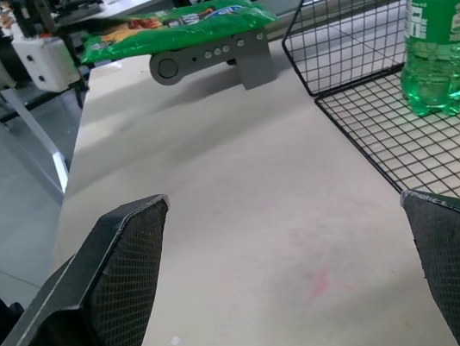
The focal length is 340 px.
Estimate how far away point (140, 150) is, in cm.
36.9
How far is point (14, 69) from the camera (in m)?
0.326
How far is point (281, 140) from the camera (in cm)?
32.4
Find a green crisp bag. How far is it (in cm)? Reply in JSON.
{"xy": [176, 28], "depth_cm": 35.8}
